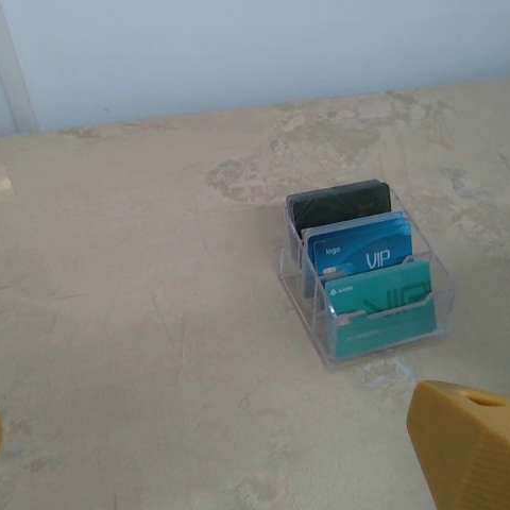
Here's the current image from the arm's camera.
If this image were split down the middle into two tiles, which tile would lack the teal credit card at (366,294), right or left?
Left.
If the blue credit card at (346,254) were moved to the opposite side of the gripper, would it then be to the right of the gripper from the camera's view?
No.
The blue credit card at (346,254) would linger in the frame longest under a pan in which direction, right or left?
Right.
